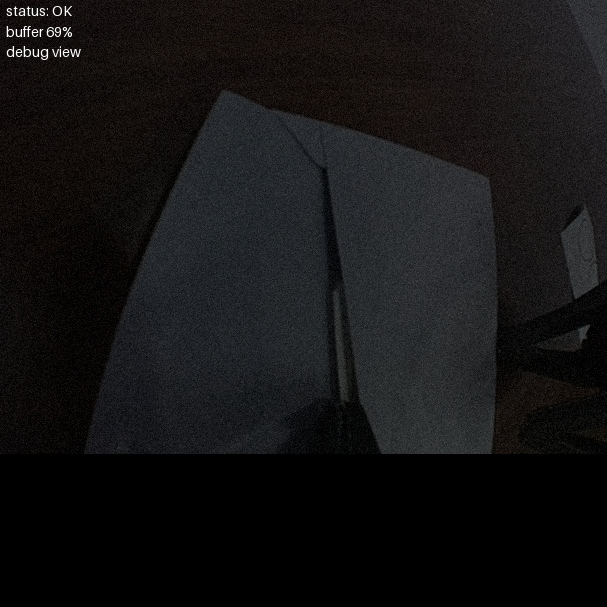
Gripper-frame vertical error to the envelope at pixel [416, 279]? 2.6 centimetres up
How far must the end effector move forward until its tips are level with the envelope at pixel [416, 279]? about 3.7 centimetres
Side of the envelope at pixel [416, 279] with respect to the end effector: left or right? right
